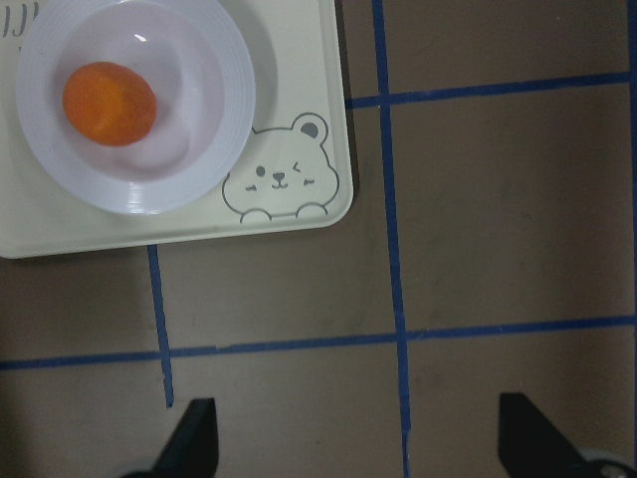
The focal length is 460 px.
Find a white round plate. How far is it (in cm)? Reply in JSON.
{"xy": [186, 47], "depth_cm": 44.5}
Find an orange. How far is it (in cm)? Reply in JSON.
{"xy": [109, 104], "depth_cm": 39.2}
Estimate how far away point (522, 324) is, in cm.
46.6
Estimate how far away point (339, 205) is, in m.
0.456
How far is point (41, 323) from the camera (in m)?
0.482
